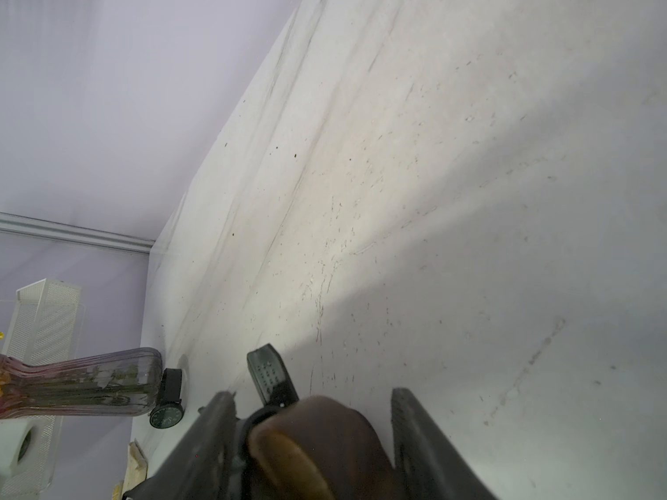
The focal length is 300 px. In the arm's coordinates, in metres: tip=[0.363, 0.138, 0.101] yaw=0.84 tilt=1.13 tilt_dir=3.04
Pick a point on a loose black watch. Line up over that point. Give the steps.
Loose black watch: pixel (166, 413)
Spot straight below the gripper: (449, 388)
Gap right in the image ≈ -0.385 m
Gap up in the image ≈ -0.058 m
Image right, in the arm's axes = (cos(yaw), sin(yaw)) = (cos(0.84), sin(0.84)) = (0.667, 0.745)
Image up, in the arm's axes = (-sin(yaw), cos(yaw)) = (-0.745, 0.667)
Move = gap right × image right + gap up × image up = -0.385 × (0.667, 0.745) + (-0.058) × (-0.745, 0.667) = (-0.214, -0.326) m
Target = tip + move = (0.363, 0.138) + (-0.214, -0.326) = (0.149, -0.188) m
Distance to move = √((-0.214)² + (-0.326)²) = 0.390 m
Lined up to begin with (within 0.02 m)? 0.390 ≥ 0.02, so no
